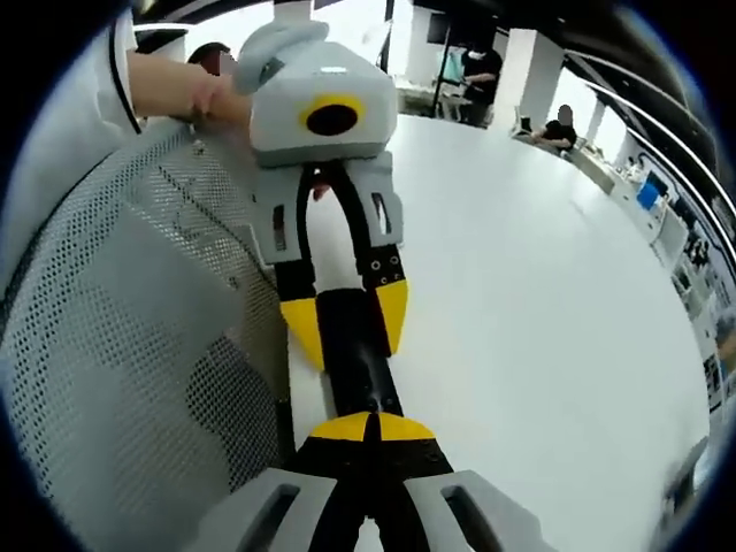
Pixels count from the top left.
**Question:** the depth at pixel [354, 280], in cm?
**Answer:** 20.1 cm

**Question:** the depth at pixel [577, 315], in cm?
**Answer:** 19.6 cm

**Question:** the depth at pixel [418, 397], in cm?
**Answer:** 14.8 cm

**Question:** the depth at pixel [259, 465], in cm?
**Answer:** 12.0 cm

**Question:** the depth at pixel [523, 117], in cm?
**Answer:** 178.7 cm

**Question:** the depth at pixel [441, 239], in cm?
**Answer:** 24.1 cm

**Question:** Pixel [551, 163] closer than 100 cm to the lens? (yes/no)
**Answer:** yes

